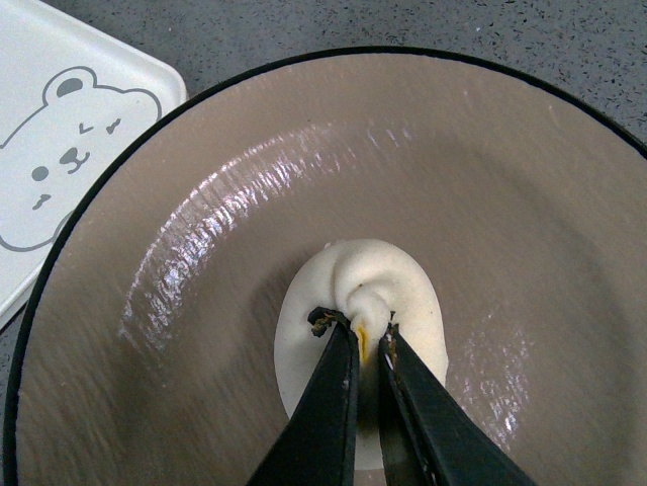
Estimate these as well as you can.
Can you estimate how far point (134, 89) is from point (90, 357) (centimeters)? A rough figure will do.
About 17 centimeters
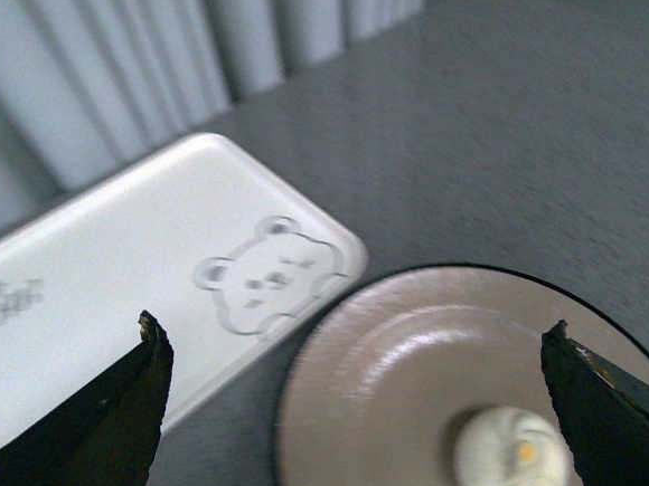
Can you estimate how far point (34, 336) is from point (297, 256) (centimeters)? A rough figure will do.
About 22 centimeters
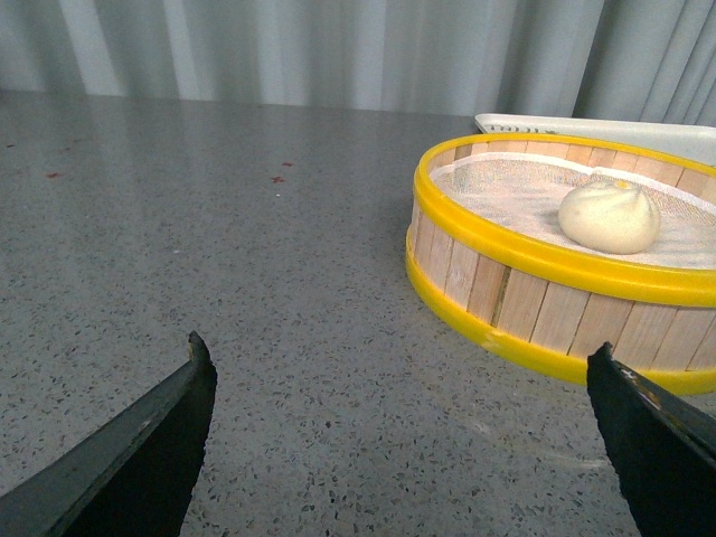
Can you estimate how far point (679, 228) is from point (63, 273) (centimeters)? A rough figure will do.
About 42 centimeters
